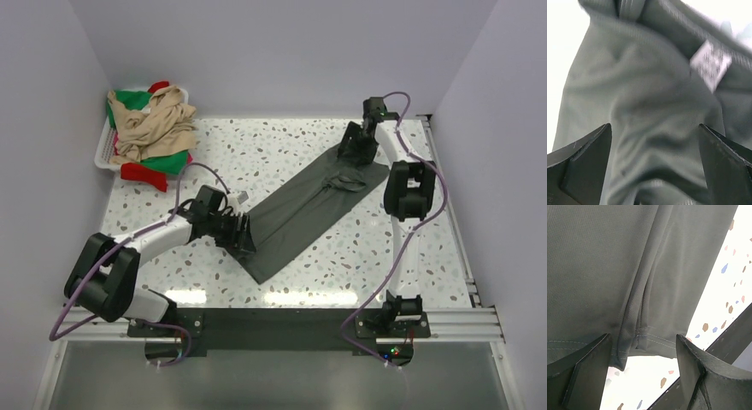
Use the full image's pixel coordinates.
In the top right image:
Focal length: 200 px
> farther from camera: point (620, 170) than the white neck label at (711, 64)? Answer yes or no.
Yes
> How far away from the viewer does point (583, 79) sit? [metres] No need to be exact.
That's 0.17 m.
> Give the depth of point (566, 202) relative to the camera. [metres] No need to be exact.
That's 0.07 m.
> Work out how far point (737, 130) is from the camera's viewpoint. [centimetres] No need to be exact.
15 cm, roughly.
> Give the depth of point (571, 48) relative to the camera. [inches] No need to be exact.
Depth: 6 in.
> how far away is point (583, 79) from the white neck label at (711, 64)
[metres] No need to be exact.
It comes to 0.10 m.
